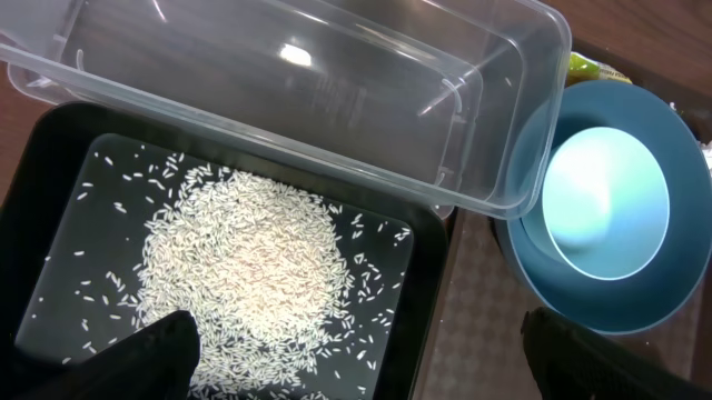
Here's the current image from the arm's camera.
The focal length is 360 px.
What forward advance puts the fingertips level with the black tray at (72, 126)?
approximately 16.0 centimeters
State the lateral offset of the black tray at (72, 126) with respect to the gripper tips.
left by 18.7 centimeters
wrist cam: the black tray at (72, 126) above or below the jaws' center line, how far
up by 1.3 centimeters
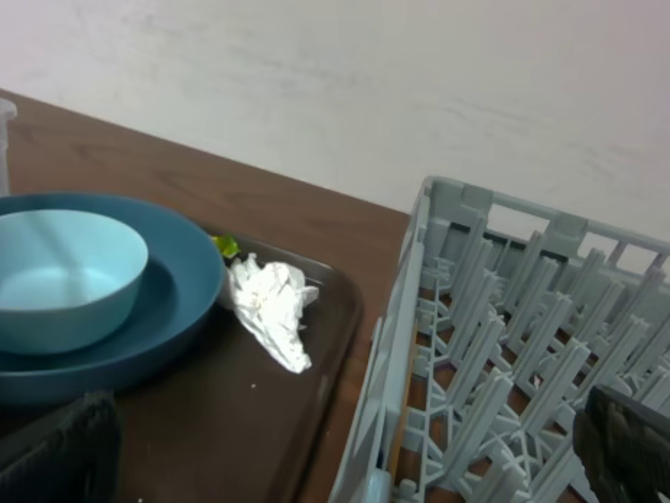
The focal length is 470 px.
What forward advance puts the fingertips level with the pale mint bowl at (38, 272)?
approximately 23.3 centimeters
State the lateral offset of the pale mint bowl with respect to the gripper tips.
left by 22.4 centimeters
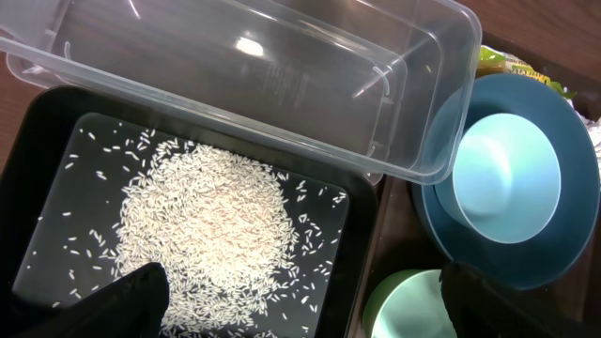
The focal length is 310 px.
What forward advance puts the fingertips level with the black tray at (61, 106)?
approximately 16.1 centimeters
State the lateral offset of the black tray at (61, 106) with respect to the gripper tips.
left by 18.7 centimeters
